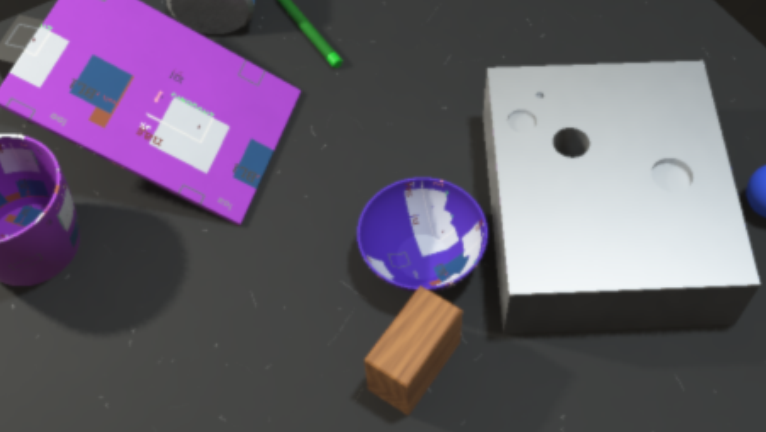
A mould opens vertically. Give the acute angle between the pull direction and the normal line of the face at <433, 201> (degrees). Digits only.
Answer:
56
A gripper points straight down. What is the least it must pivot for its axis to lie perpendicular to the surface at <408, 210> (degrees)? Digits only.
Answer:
50
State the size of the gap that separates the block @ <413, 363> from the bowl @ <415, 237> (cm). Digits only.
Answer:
0.4
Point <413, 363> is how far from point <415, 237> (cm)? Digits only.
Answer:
13.8
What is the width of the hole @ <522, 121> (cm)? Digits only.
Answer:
2.2
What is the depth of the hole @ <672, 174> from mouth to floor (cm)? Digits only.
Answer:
0.7
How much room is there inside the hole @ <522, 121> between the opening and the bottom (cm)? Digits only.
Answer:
0.4
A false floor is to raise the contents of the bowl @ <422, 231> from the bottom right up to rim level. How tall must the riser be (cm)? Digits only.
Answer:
3.8
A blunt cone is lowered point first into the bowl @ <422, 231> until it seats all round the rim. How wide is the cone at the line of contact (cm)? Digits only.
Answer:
9.2
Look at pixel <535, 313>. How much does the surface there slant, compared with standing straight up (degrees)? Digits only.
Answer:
0
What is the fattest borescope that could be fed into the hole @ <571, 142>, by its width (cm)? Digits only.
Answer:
2.8
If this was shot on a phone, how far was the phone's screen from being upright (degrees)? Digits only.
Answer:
58
